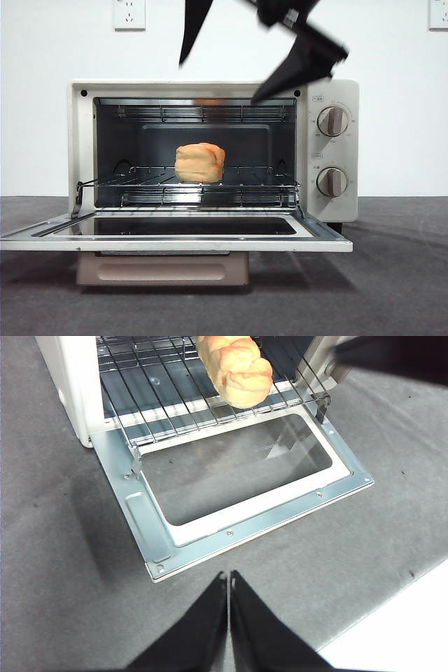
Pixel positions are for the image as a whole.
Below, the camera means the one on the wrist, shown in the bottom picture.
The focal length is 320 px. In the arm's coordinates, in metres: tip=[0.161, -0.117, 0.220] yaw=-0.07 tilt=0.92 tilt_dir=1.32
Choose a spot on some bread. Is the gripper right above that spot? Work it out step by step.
Bread: at (237, 363)
Where the gripper would land: (179, 648)
Error right in the image ~ 0.023 m
Error up in the image ~ 0.234 m
Image right, in the arm's axes = (cos(yaw), sin(yaw)) = (cos(-0.07), sin(-0.07)) = (0.998, -0.070)
Image up, in the arm's axes = (-sin(yaw), cos(yaw)) = (0.070, 0.998)
Move = error right * image right + error up * image up = 0.023 * (0.998, -0.070) + 0.234 * (0.070, 0.998) = (0.039, 0.232) m
New position = tip + move = (0.161, -0.117) + (0.039, 0.232) = (0.200, 0.115) m
Length of the move = sqrt(0.039**2 + 0.232**2) = 0.235 m
Lined up (within 0.02 m)? 0.235 >= 0.02, so no
